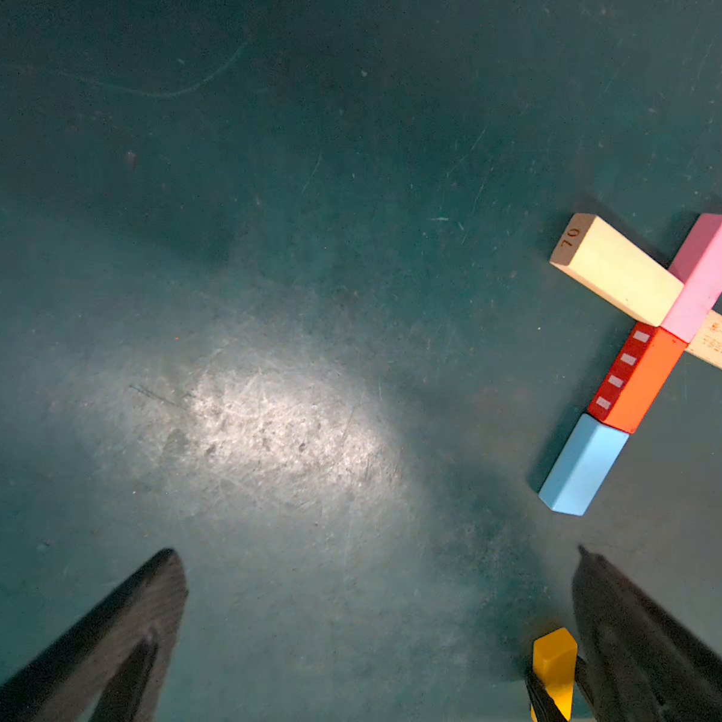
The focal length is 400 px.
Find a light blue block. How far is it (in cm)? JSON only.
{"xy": [593, 447], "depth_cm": 22.8}
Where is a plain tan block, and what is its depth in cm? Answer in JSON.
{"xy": [597, 257], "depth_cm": 18.7}
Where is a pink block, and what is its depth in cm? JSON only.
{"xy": [717, 244], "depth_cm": 20.3}
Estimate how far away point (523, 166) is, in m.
0.176
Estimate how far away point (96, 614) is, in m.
0.073
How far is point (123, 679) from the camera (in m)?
0.080
